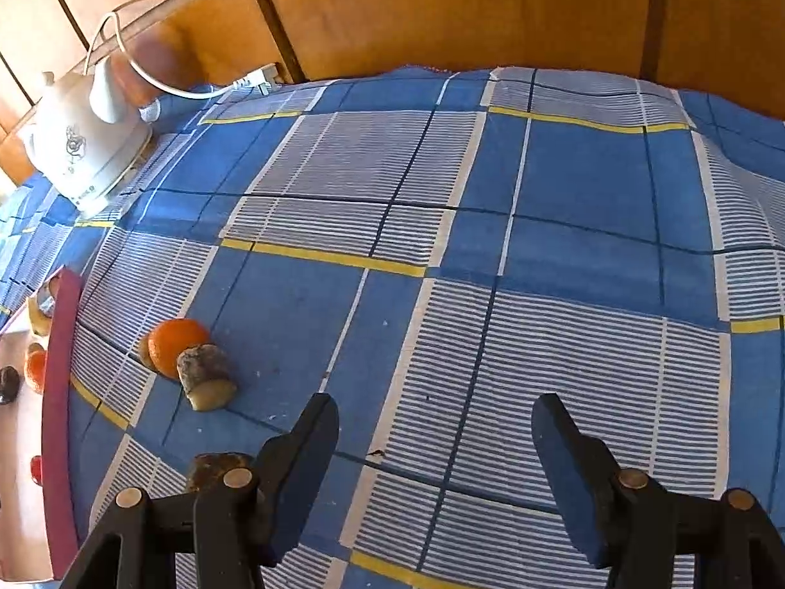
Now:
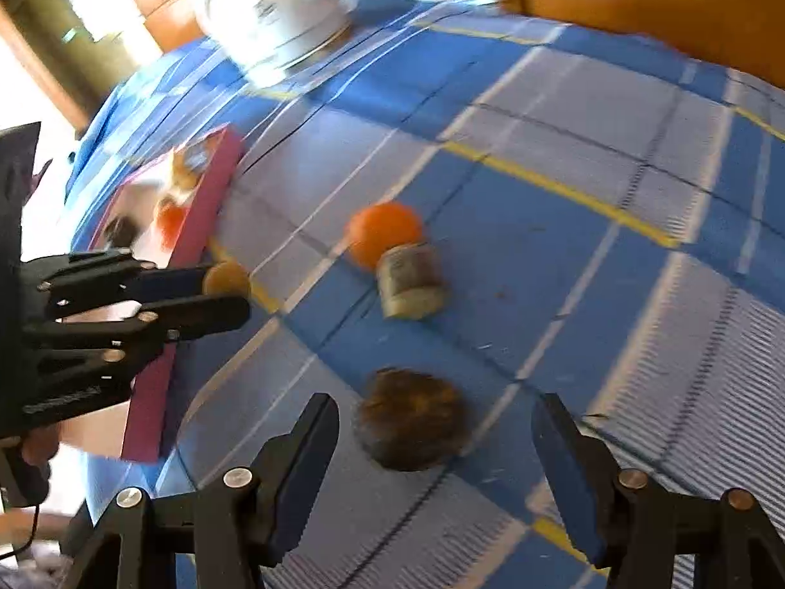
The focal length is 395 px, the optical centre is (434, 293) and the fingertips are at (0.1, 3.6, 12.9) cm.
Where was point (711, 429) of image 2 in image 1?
[493, 434]
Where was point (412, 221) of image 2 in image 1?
[196, 325]
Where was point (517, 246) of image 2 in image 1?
[285, 320]
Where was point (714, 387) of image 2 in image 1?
[488, 394]
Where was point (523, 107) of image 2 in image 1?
[285, 184]
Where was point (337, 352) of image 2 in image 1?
[172, 449]
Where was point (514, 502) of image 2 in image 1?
[327, 543]
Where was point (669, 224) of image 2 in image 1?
[419, 253]
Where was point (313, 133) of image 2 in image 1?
[128, 257]
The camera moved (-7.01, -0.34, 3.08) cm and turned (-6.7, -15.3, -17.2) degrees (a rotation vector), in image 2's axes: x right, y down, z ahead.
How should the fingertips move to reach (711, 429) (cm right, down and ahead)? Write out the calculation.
In image 1: (493, 434)
Lens distortion: too large to triangulate
Depth by eye ≈ 14.0 cm
Right of the camera ≈ 12.7 cm
Down from the camera ≈ 6.2 cm
Offset = (right, down, depth) - fingertips = (12.7, 6.2, 14.0) - (0.1, 3.6, 12.9) = (12.6, 2.6, 1.1) cm
Between the fingers? no
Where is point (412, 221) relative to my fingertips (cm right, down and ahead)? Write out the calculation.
In image 1: (196, 325)
Lens distortion: too large to triangulate
Depth by eye ≈ 20.0 cm
Right of the camera = (x - centre x) · depth / focal length = (412 - 434) · 20.0 / 395 = -1.1 cm
Down from the camera = (y - centre y) · depth / focal length = (221 - 293) · 20.0 / 395 = -3.6 cm
Offset = (right, down, depth) - fingertips = (-1.1, -3.6, 20.0) - (0.1, 3.6, 12.9) = (-1.2, -7.2, 7.1) cm
Between the fingers? no
